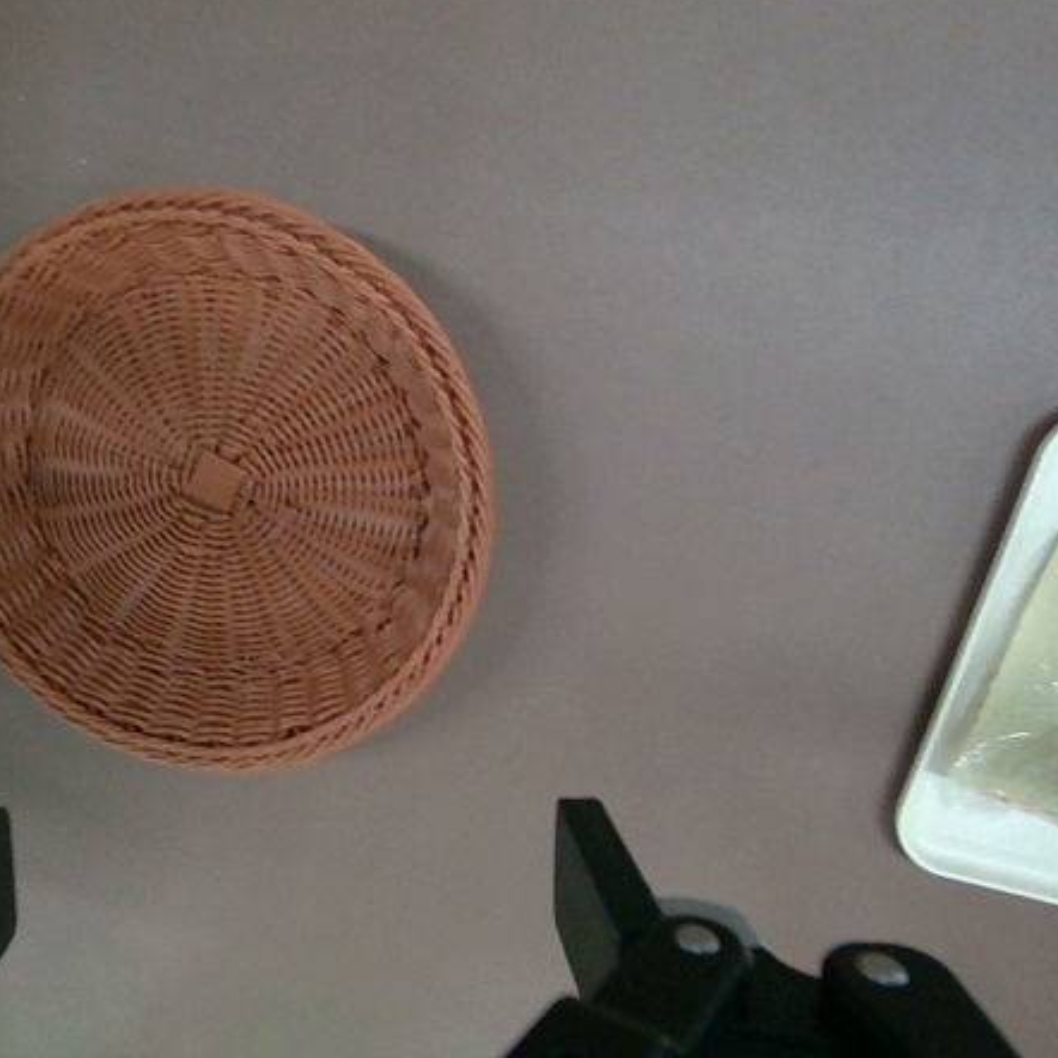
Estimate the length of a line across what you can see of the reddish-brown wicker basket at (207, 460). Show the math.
True span: about 29.0 cm
Opposite edges: (207, 190), (207, 764)
Span in pixels = 764 - 190 = 574 px
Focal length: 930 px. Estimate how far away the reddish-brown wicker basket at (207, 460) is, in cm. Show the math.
Distance from the camera = focal length * true span / span in pixels = 930 * 29.0 / 574 = 47.0 cm
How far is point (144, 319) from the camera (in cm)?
48.0
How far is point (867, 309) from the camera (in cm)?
45.2
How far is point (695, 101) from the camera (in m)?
0.441
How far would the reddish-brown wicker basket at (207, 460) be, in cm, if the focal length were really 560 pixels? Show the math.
Distance from the camera = focal length * true span / span in pixels = 560 * 29.0 / 574 = 28.3 cm
